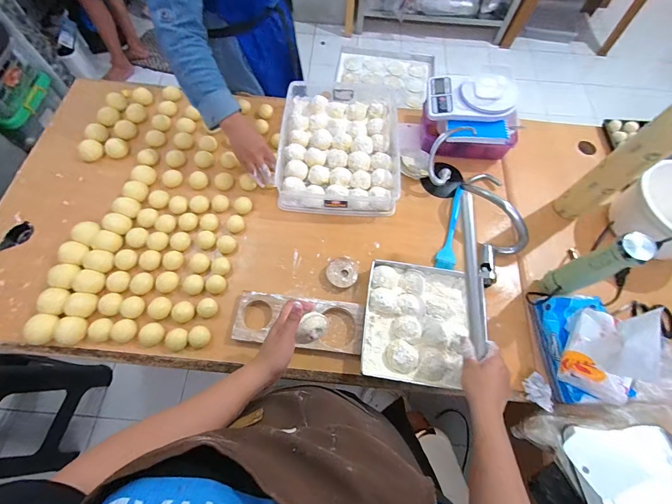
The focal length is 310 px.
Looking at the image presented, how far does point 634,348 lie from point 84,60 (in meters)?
2.573

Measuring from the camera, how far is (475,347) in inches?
20.37

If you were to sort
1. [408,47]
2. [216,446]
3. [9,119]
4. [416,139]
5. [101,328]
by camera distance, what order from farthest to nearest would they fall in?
[408,47] → [9,119] → [416,139] → [101,328] → [216,446]

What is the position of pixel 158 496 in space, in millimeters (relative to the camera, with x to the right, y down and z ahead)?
(-109, 150, 191)

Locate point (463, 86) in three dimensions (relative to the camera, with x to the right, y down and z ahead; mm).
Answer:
(298, -387, 722)

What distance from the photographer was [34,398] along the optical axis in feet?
3.973

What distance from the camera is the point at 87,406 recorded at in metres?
1.130

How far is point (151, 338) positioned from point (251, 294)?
206 millimetres

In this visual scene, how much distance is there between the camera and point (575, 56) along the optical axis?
1.949 meters

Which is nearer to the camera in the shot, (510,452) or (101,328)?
(510,452)

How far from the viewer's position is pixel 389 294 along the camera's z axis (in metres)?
0.628

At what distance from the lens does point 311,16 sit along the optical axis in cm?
202.9

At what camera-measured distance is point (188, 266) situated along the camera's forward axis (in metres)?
0.664

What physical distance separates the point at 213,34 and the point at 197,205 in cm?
42.3

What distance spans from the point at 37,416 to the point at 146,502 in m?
1.570

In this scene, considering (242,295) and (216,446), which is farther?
(242,295)

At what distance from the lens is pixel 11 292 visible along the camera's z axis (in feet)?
2.074

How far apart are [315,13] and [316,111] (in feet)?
5.514

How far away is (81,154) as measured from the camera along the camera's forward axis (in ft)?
2.473

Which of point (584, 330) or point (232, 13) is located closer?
point (584, 330)

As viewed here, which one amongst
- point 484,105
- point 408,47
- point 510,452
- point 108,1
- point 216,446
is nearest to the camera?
point 216,446

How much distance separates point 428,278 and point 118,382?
128.2 centimetres

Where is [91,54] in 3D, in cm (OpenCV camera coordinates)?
(-141.9, -114.6, 180.0)
